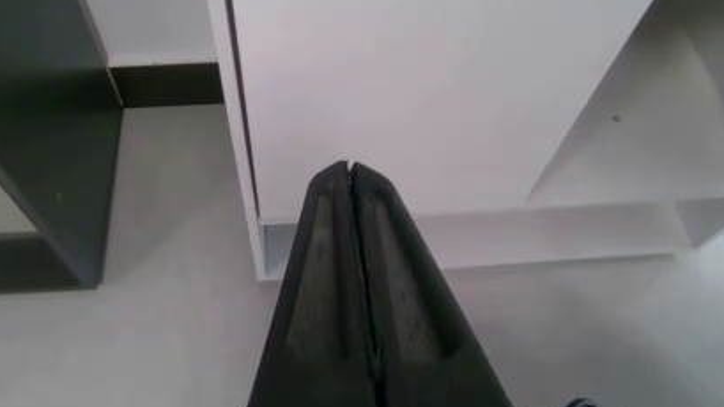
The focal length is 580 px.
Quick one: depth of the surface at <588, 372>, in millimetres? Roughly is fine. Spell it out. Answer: Six hundred seven millimetres.
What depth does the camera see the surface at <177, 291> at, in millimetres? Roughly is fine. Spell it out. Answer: Six hundred three millimetres.
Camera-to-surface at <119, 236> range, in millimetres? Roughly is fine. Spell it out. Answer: Six hundred twenty-eight millimetres.
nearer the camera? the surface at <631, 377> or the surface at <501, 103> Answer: The surface at <501, 103>.
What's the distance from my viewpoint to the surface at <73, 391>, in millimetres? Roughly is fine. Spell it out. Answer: Five hundred forty millimetres.
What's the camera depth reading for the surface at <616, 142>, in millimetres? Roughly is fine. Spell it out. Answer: Five hundred seventy-two millimetres.
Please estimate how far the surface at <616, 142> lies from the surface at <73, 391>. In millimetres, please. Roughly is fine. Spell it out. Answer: Five hundred seventy-nine millimetres.
